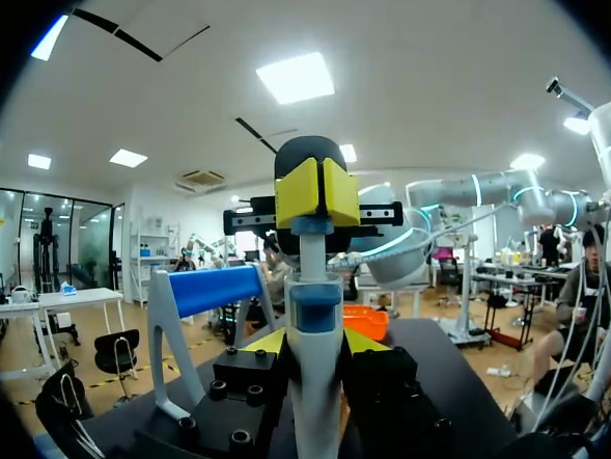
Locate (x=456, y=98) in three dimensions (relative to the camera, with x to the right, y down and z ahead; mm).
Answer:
(1606, -1479, 1650)

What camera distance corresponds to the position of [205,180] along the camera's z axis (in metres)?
4.260

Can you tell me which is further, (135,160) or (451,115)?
(135,160)

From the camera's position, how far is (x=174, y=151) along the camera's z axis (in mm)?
2824

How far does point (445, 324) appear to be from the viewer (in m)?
2.176

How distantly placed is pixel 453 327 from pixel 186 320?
12.123ft

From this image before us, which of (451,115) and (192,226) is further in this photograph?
(192,226)

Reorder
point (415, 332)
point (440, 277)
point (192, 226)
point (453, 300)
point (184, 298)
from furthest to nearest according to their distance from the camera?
point (192, 226) > point (440, 277) > point (453, 300) > point (415, 332) > point (184, 298)

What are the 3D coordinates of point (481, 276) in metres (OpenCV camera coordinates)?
(2.173, 0.535, 2.031)

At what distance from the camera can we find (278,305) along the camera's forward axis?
5.723 ft

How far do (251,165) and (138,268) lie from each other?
2.950 m

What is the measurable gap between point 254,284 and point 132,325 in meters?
3.236

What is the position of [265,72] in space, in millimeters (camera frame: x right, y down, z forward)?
(-361, -1378, 1540)

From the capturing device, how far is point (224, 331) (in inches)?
89.76

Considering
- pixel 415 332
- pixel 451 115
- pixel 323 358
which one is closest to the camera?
pixel 323 358

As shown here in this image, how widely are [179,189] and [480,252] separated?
7.854 metres

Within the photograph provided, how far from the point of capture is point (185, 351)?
234 mm

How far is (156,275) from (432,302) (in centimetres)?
464.2

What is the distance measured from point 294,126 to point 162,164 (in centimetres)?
244.0

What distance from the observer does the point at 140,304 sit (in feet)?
10.875

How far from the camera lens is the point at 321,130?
2.719 metres

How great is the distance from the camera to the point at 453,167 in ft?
11.375
